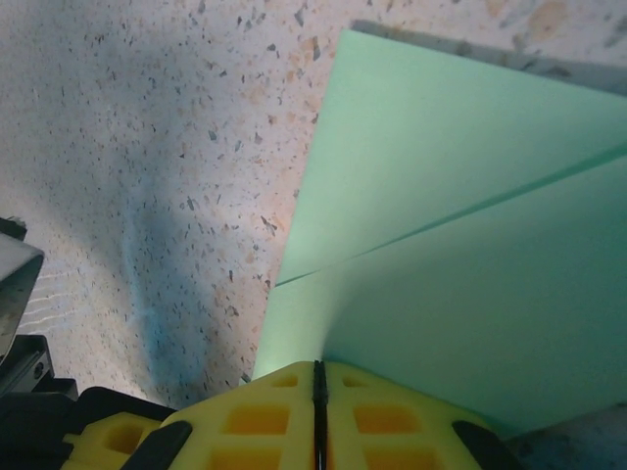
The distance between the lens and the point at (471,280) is 2.6 inches.
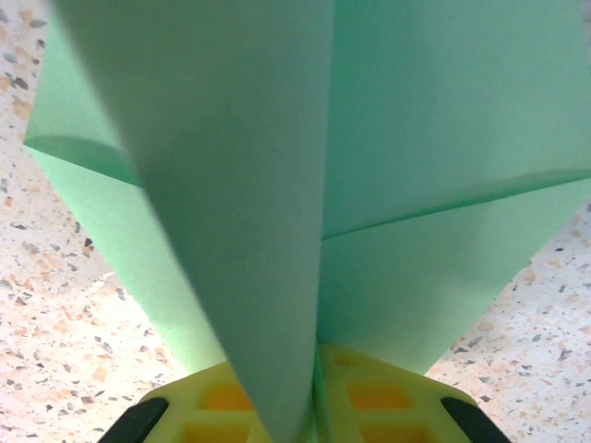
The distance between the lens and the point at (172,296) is 3.4 inches.
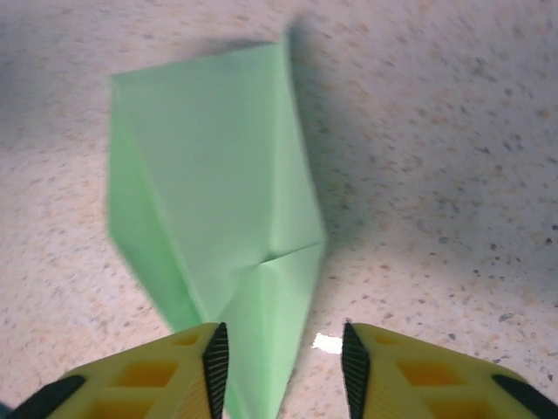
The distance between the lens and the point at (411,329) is 5.8 inches.
